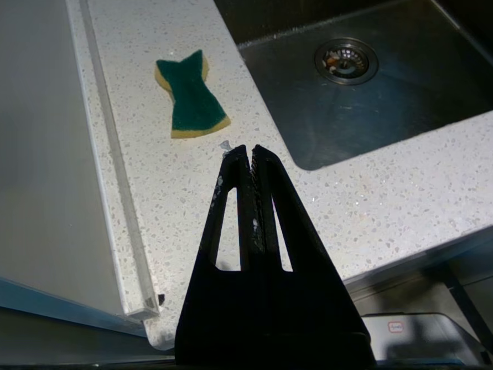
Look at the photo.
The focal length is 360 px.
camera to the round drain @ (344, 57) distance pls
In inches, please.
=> 26.6
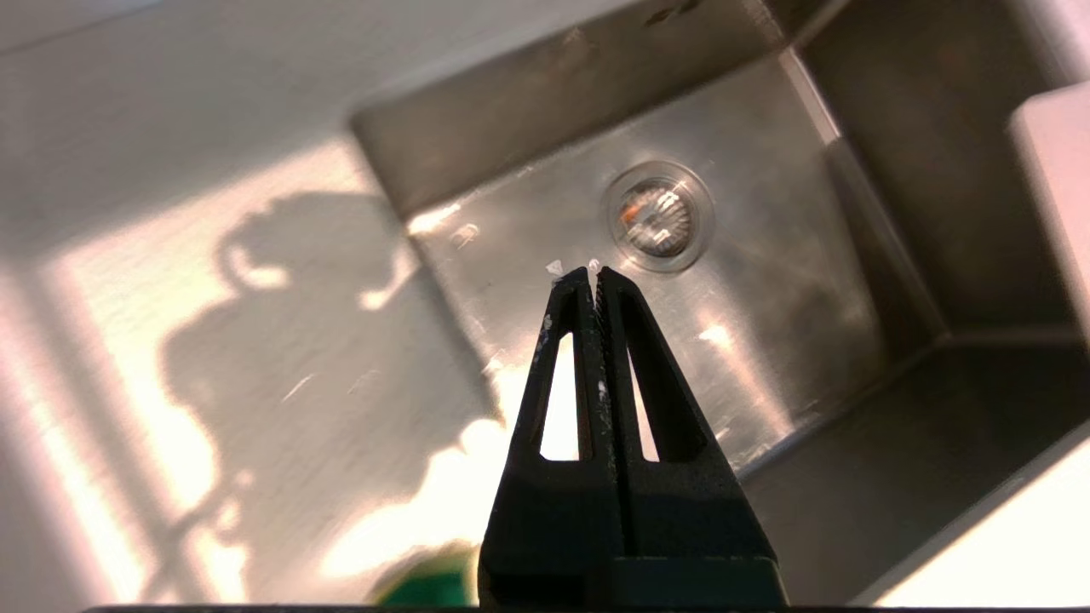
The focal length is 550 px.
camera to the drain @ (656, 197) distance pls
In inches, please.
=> 21.4
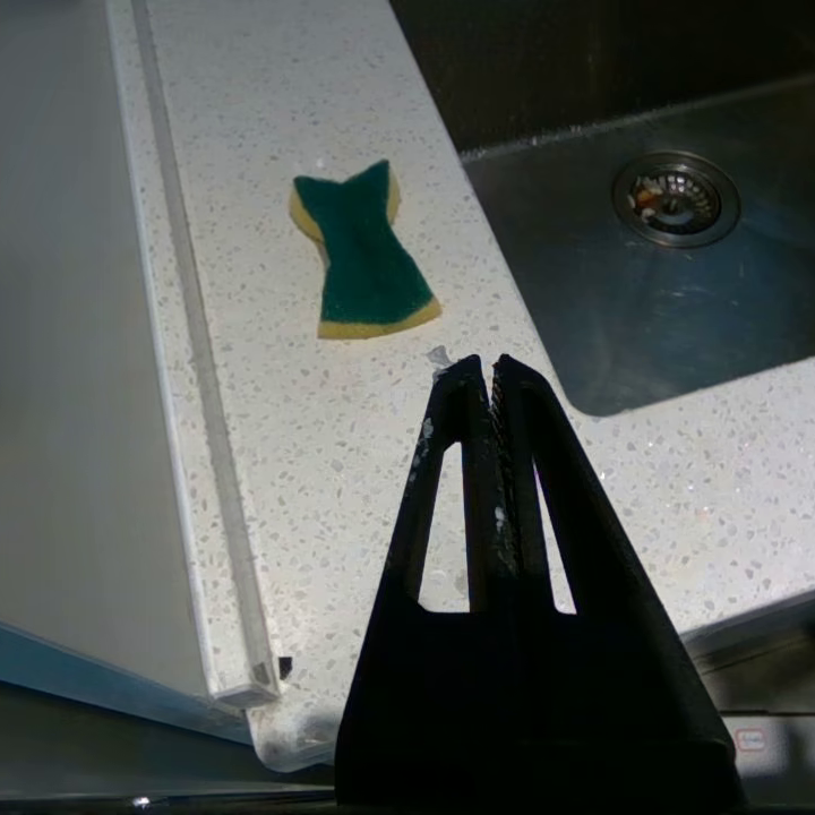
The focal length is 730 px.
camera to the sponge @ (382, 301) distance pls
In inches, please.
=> 13.9
